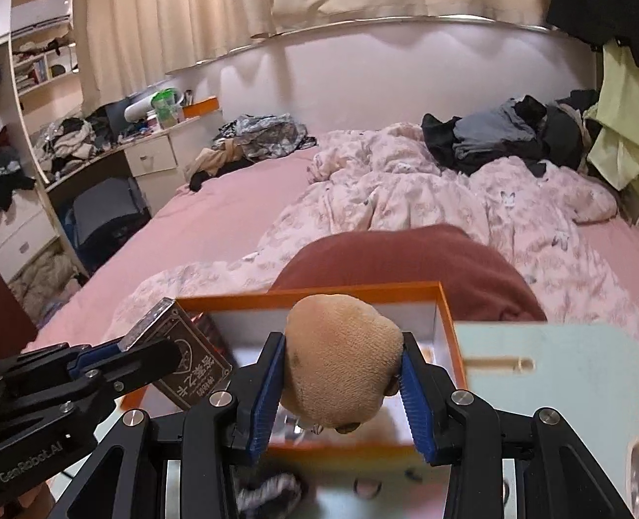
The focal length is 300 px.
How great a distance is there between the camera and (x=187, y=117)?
1280 millimetres

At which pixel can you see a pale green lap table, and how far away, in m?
(560,386), 0.178 m

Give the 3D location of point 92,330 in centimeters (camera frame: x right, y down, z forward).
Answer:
(-58.1, 17.4, 59.2)

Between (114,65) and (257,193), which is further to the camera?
(114,65)

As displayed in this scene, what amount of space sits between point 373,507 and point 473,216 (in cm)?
54.3

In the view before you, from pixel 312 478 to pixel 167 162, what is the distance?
4.681 feet

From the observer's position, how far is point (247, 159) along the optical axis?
135.2 centimetres

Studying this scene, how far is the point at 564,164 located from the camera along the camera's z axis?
2.377 ft

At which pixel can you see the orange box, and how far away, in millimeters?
(447, 322), 197 millimeters

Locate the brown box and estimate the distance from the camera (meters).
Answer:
(192, 368), 0.165 meters

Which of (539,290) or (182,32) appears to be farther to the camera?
(182,32)

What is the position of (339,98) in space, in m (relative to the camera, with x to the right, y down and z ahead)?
(0.079, -0.721, 1.222)

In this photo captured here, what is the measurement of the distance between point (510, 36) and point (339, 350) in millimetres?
1369

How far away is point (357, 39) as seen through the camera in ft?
3.37

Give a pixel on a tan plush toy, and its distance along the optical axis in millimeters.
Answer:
[342,368], 99 millimeters

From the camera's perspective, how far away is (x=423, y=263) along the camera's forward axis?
310mm

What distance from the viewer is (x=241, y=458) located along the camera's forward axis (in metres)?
0.06

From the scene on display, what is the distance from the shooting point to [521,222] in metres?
0.56

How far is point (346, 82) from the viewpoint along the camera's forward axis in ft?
3.83

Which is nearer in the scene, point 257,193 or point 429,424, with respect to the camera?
point 429,424

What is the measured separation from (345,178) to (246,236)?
355mm
